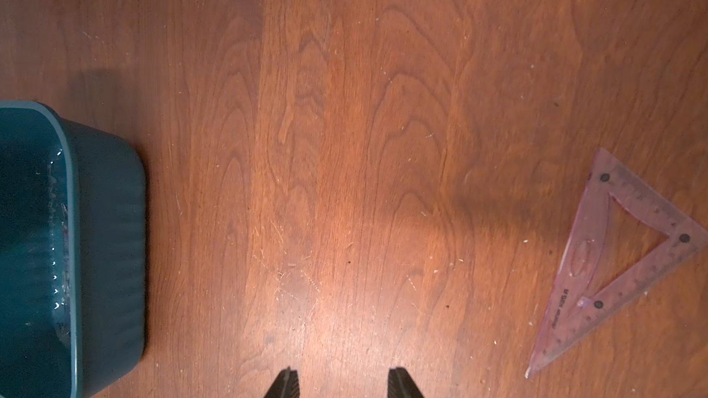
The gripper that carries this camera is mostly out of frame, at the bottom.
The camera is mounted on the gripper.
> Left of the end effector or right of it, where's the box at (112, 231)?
Looks like left.
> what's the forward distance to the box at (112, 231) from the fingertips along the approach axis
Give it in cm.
Still 13.1 cm.
